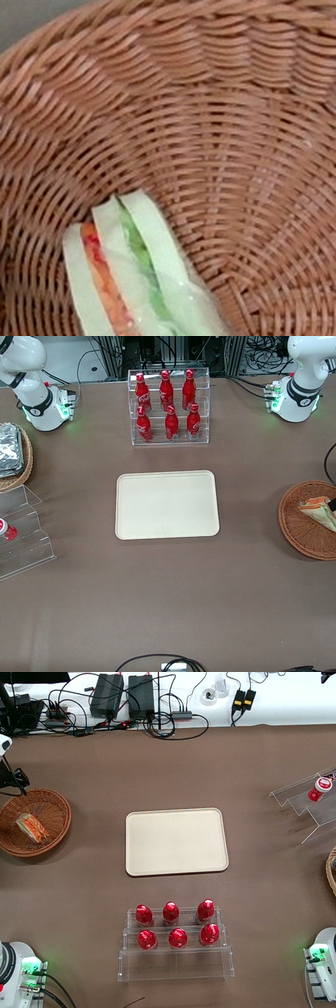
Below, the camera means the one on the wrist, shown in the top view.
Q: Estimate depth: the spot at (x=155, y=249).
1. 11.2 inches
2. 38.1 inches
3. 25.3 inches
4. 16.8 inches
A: 1
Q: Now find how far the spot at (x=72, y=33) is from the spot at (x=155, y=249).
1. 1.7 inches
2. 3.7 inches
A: 2
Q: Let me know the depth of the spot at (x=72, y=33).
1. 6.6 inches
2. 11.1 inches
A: 2
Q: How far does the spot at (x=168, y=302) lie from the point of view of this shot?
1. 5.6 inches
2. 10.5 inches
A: 2
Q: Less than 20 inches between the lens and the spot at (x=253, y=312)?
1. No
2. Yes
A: 2
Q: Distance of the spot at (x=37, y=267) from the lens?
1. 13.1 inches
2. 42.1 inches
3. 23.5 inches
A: 1
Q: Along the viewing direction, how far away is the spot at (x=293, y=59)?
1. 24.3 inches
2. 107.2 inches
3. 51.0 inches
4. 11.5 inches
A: 4
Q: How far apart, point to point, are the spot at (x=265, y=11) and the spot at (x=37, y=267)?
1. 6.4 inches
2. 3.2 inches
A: 1
